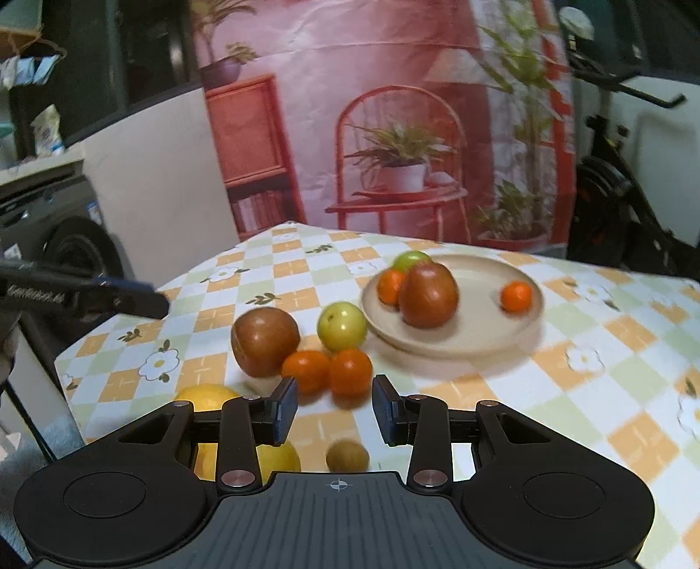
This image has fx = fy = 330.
Input: Let me know whether the green apple near [341, 325] is farther from the camera than 20 cm.
Output: Yep.
Input: Camera-to-beige plate near [476, 332] range? Roughly is fine.
Output: ~29 cm.
Input: How far into the scene is the kiwi near [347, 454], counting from the camera? Roughly is fine.
Output: ~19 cm.
Input: How do the spot at pixel [273, 297] and the spot at pixel [355, 150] compare, which is closer to the camera?
Output: The spot at pixel [273, 297].
Input: Quick one: the red-brown apple near [264, 335] or the spot at pixel [147, 324], which is farther out from the camera?
Output: The spot at pixel [147, 324].
Input: With the spot at pixel [582, 420] as zero, what's the depth of the spot at pixel [589, 233]? Roughly is fine.
Output: ~82 cm.
Input: Looking at this photo, is the spot at pixel [513, 188] or the spot at pixel [401, 93] farther from where the picture was taken?
Output: The spot at pixel [513, 188].
